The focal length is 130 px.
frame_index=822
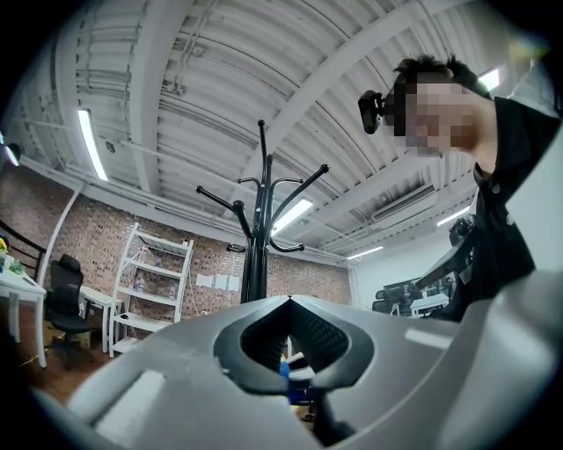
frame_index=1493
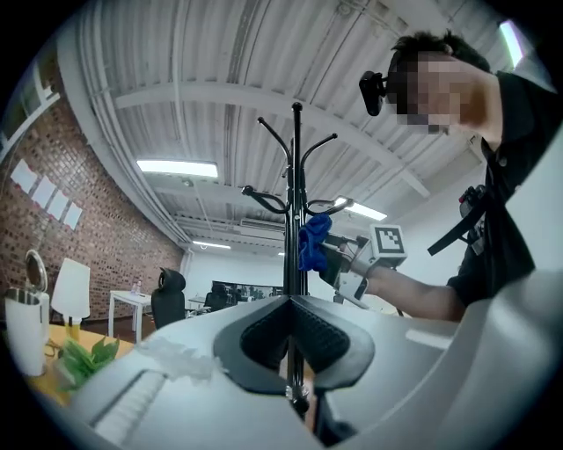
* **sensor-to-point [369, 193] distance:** 2.43 metres.
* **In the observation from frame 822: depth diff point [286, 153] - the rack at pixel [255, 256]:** 1.39 metres.
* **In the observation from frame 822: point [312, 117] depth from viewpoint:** 1.25 metres.
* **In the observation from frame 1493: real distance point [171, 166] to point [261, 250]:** 4.09 metres.
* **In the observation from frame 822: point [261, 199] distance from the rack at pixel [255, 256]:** 0.17 metres.
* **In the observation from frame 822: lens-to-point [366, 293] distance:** 4.11 metres.
